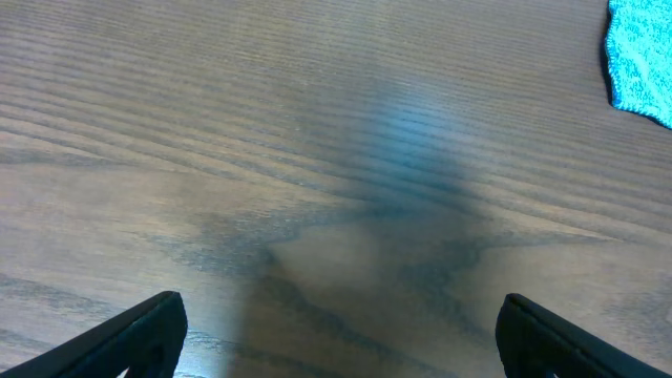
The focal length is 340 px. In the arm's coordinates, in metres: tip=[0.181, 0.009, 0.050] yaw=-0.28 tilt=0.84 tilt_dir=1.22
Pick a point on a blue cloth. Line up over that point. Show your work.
Blue cloth: pixel (637, 43)
Going straight down, the gripper lands at: (324, 316)
Gap right in the picture ≈ 0.206 m
Gap up in the picture ≈ 0.174 m
Picture right, in the arm's axes = (cos(yaw), sin(yaw)) = (cos(-0.28), sin(-0.28)) = (0.961, -0.276)
Picture up, in the arm's axes = (-sin(yaw), cos(yaw)) = (0.276, 0.961)
Move = gap right × picture right + gap up × picture up = 0.206 × (0.961, -0.276) + 0.174 × (0.276, 0.961) = (0.246, 0.110) m
Goal = tip + move = (0.181, 0.009) + (0.246, 0.110) = (0.427, 0.119) m
Distance to move = √(0.246² + 0.110²) = 0.269 m
Lined up already (within 0.02 m)? 0.269 ≥ 0.02, so no
